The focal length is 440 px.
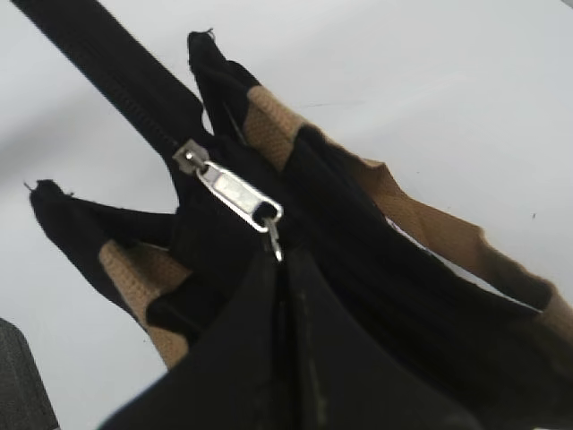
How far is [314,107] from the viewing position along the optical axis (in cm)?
38.6

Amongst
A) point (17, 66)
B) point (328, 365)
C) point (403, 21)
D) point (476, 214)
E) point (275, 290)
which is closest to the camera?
point (328, 365)

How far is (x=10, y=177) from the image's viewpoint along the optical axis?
0.418 m

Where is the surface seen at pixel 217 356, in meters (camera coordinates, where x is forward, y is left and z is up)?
(0.073, 0.012, -0.026)

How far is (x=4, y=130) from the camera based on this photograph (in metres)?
0.442

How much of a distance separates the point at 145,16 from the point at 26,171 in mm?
198

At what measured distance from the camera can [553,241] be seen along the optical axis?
30.9 cm

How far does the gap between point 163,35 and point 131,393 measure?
1.099ft

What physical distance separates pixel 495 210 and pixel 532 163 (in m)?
0.048

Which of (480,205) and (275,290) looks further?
(480,205)

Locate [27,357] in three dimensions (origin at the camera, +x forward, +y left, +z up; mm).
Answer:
(343, 202, -123)

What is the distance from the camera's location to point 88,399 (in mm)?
326

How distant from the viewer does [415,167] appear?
34.9 centimetres

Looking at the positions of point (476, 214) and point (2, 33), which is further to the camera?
point (2, 33)

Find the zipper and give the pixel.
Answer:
[117, 81]

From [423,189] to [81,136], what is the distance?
1.036 feet

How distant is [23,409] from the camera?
1.041 ft

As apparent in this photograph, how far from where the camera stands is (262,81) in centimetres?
40.8
